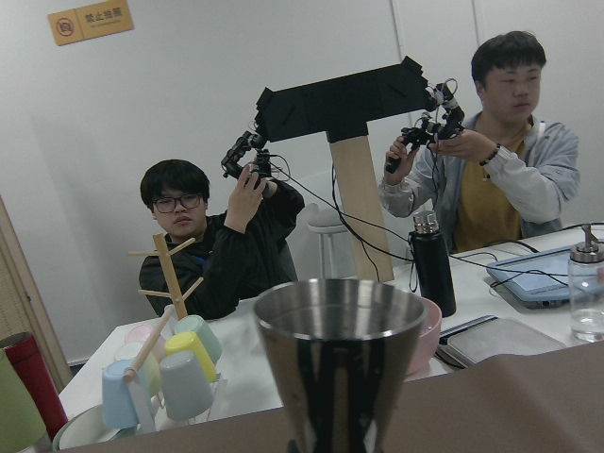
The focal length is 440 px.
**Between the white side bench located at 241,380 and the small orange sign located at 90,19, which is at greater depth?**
the small orange sign

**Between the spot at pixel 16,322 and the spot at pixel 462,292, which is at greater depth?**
the spot at pixel 16,322

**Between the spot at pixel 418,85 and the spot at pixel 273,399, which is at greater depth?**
the spot at pixel 418,85

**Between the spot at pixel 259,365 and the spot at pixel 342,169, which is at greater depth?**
the spot at pixel 342,169

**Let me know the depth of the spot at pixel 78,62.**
219.1 centimetres

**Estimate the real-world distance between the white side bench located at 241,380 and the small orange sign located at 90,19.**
205.7 centimetres

